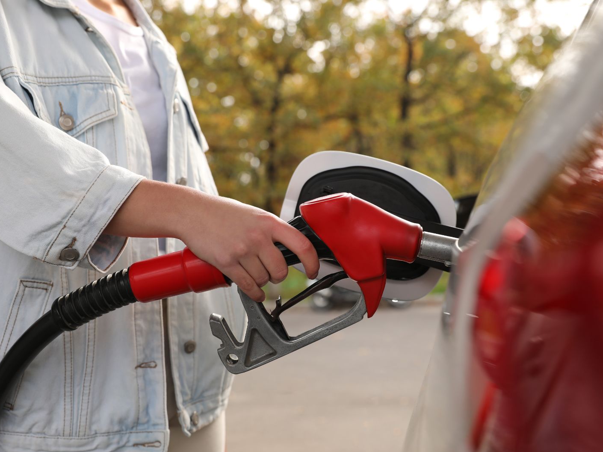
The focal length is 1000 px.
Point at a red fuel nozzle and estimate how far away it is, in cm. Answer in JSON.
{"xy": [332, 231], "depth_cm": 90.4}
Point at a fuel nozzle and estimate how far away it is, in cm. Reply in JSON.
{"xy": [356, 260], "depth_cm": 90.0}
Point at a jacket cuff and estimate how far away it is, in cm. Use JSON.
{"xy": [93, 223], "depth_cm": 95.0}
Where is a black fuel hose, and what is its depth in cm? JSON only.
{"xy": [35, 344], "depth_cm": 99.1}
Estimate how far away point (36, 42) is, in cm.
107.7
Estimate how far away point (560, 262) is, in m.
0.602
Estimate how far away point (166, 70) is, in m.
1.190
